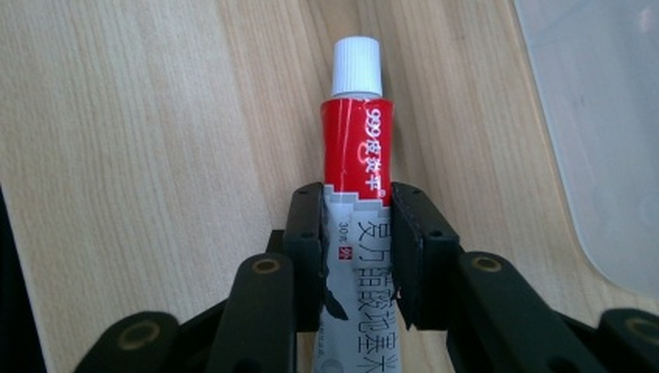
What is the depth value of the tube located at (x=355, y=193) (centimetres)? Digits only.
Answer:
8.4
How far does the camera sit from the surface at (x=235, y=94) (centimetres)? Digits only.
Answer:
11.3
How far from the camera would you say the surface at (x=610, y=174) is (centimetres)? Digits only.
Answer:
11.3
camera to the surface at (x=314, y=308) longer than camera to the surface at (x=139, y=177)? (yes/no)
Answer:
no
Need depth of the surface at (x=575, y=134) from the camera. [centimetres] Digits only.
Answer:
11.3
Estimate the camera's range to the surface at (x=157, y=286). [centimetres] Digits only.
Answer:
11.1
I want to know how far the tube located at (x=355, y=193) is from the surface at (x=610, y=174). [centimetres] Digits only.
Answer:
9.3
